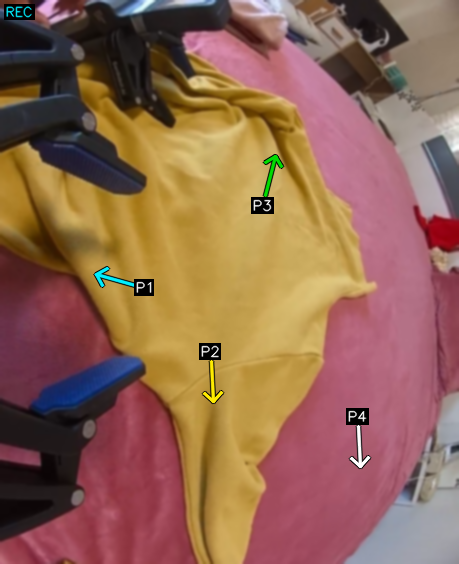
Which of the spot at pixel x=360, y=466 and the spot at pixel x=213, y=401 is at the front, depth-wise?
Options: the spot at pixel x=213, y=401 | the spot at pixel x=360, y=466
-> the spot at pixel x=213, y=401
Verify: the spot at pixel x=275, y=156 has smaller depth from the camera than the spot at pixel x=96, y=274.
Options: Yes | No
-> No
